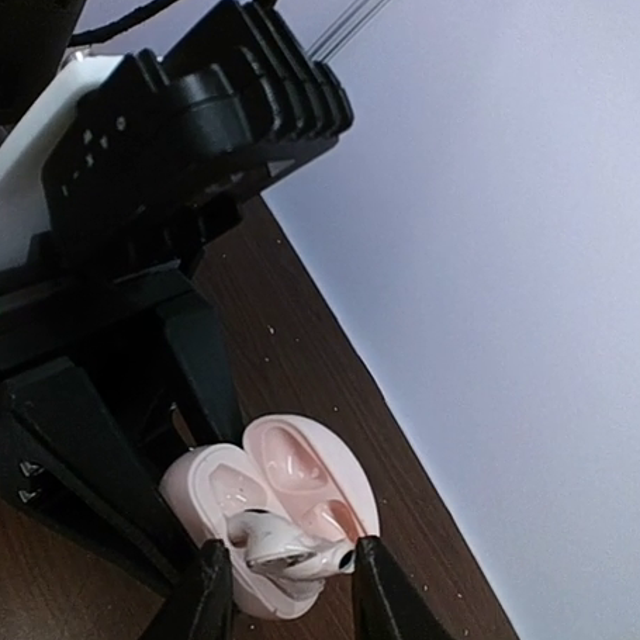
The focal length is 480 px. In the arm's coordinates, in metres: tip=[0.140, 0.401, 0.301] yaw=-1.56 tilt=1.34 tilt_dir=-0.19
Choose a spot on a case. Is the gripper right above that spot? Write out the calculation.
Case: pixel (252, 478)
Spot straight below the gripper: (293, 560)
Offset right in the image ≈ -0.008 m
Offset up in the image ≈ 0.020 m
Image right, in the arm's axes = (cos(yaw), sin(yaw)) = (cos(-1.56), sin(-1.56)) = (0.011, -1.000)
Image up, in the arm's axes = (-sin(yaw), cos(yaw)) = (1.000, 0.011)
Move = offset right × image right + offset up × image up = -0.008 × (0.011, -1.000) + 0.020 × (1.000, 0.011) = (0.020, 0.008) m
Goal = tip + move = (0.140, 0.401) + (0.020, 0.008) = (0.160, 0.409) m
Length of the move = √(0.020² + 0.008²) = 0.022 m
Lined up (within 0.02 m)? 0.022 ≥ 0.02, so no
